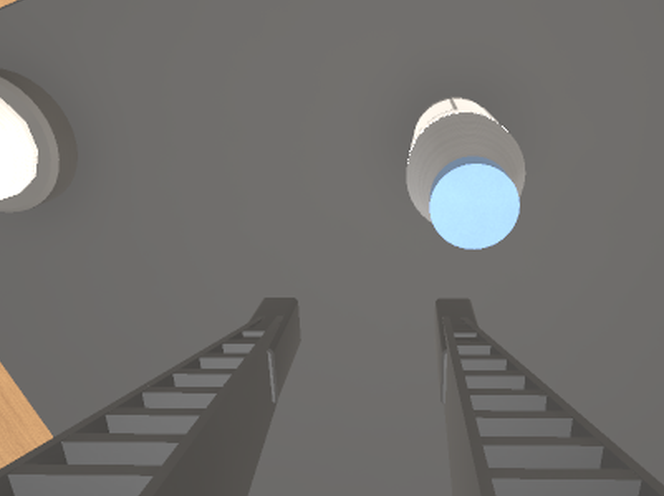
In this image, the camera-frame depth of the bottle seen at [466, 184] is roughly 0.153 m.
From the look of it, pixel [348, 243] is 0.331 m from the camera.
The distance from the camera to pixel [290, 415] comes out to 0.397 m.
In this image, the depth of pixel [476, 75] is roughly 0.274 m.
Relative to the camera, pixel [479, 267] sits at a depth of 0.319 m.
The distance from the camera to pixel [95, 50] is 0.316 m.
